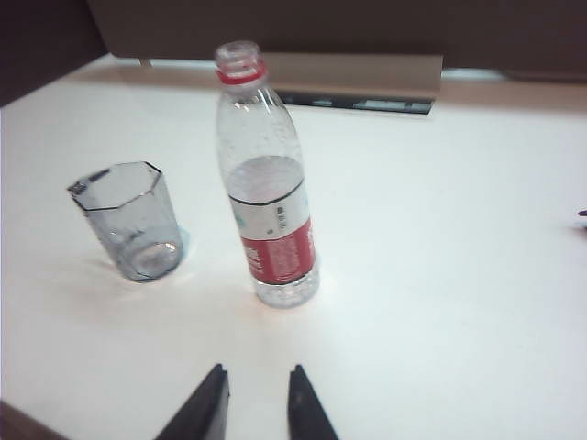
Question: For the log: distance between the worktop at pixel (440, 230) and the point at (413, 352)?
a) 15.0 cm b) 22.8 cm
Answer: a

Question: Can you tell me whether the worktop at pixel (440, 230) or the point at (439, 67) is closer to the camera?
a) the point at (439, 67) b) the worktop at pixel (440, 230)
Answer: b

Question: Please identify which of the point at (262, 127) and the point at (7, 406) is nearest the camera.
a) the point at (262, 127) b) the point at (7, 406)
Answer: a

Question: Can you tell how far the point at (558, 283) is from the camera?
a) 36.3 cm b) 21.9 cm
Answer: a

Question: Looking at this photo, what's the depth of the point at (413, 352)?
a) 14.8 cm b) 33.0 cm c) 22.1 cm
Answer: b

